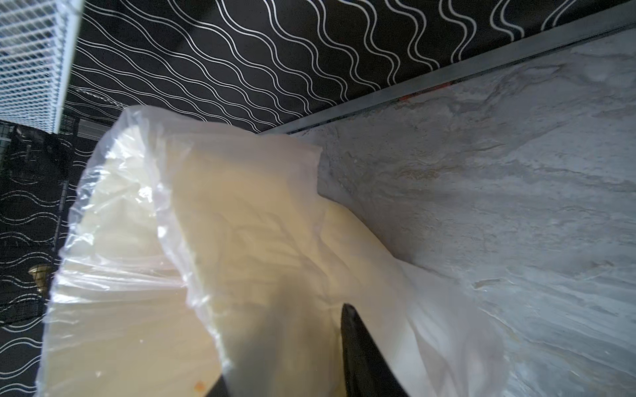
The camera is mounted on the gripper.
Estimate, in the real 3D scene, the distance from the spot at pixel column 47, row 68 to the spot at pixel column 244, row 82.
A: 392 millimeters
B: 270 millimeters
Answer:
B
The spot at pixel column 498, row 258 is how far from the camera?
A: 115 millimeters
B: 430 millimeters
C: 222 millimeters
Answer:
C
Which of the spot at pixel column 244, row 82 and the spot at pixel column 47, row 68 is at the front, depth-wise?
A: the spot at pixel column 47, row 68
B: the spot at pixel column 244, row 82
Answer:
A
Find the distance between the spot at pixel column 361, row 180 and the spot at pixel column 175, row 319.
A: 273 millimeters
B: 459 millimeters
C: 162 millimeters
D: 96 millimeters
Answer:
A
Seen from the camera, which is farther off, the spot at pixel column 175, row 319 or the spot at pixel column 402, row 145?
A: the spot at pixel column 402, row 145
B: the spot at pixel column 175, row 319
Answer:
A
The spot at pixel column 554, row 62 is how far from the camera?
A: 215 millimeters
B: 104 millimeters
C: 72 millimeters
D: 149 millimeters
Answer:
A
Please compute the straight-line distance between the spot at pixel column 498, row 258 and the spot at pixel column 554, row 62.
A: 122 millimeters
B: 186 millimeters
Answer:
B
